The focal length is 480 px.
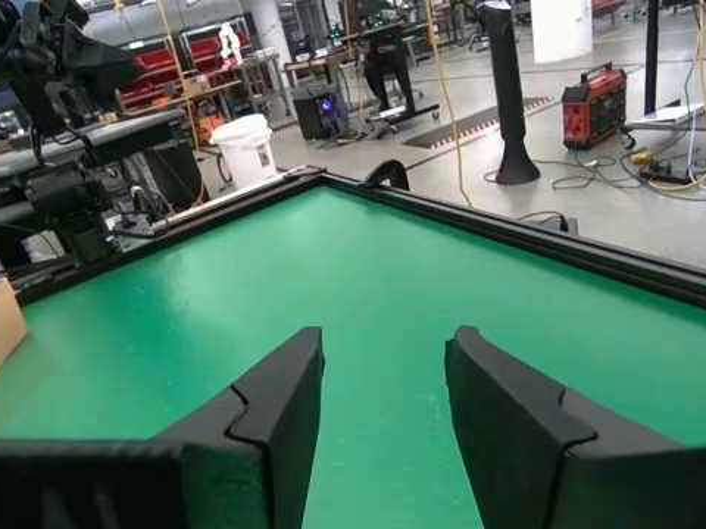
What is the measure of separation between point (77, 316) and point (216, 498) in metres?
0.681

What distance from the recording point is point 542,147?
11.160ft

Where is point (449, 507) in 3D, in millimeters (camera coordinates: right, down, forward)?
(53, 134, 261)

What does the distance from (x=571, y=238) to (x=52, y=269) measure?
0.774 meters

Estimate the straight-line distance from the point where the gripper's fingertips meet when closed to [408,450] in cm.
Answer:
21.9

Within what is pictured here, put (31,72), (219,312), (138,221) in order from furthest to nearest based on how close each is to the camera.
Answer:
(138,221) → (31,72) → (219,312)

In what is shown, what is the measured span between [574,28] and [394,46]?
1693mm

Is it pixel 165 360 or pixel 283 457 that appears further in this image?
pixel 165 360

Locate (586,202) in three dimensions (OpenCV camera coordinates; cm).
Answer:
(118.7, -31.9, 245.4)

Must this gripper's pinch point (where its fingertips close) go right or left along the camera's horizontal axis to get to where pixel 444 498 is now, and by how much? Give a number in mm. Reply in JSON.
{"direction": "right", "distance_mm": 45}

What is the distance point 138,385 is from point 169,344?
0.209 ft

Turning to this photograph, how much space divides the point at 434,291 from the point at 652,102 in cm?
347.1

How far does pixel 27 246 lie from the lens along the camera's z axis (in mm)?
1057

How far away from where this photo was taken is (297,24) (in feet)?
14.870

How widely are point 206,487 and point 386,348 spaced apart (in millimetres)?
371

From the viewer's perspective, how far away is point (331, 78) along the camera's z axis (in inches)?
182.14

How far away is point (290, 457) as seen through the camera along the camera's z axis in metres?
0.071

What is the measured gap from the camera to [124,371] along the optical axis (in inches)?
18.52

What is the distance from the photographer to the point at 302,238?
2.197 feet

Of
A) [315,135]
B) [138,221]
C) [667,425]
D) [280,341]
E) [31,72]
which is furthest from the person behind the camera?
[315,135]

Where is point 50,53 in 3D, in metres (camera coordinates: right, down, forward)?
(-0.398, -0.278, 0.603)

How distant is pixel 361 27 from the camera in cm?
436.0

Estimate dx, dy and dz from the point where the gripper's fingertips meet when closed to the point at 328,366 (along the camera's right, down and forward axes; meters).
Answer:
(-0.027, 0.067, 0.289)

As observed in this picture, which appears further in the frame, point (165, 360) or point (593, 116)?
point (593, 116)

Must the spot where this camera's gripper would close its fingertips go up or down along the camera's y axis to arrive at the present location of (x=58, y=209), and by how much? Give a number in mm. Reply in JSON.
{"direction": "up", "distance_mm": 98}

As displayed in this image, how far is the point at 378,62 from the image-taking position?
4432 millimetres

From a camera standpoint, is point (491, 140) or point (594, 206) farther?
point (491, 140)
